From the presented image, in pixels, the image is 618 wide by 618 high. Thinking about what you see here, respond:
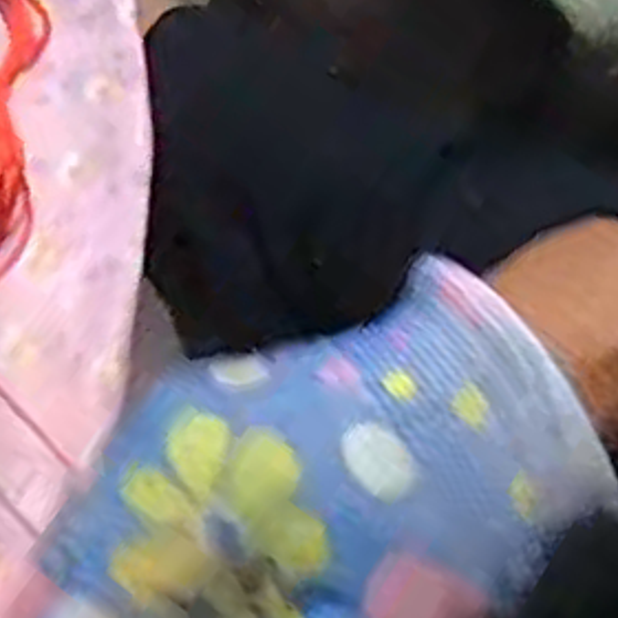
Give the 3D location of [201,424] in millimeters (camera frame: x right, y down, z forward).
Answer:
(-21, 22, 266)

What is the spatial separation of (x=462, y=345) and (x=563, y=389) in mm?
22

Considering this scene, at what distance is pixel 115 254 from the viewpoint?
436 millimetres

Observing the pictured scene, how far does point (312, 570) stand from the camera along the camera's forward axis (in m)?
0.254

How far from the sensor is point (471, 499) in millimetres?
262

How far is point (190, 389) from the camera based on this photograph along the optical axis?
0.920 feet

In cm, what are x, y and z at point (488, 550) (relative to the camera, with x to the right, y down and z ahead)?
(3.5, 4.6, 26.2)

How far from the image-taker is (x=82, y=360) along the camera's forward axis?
41.8 centimetres

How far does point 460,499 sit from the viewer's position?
261mm

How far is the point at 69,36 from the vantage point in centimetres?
47.6

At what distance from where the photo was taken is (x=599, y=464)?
0.268m

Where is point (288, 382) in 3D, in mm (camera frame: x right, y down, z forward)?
(-4, 15, 276)

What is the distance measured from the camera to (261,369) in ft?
0.933
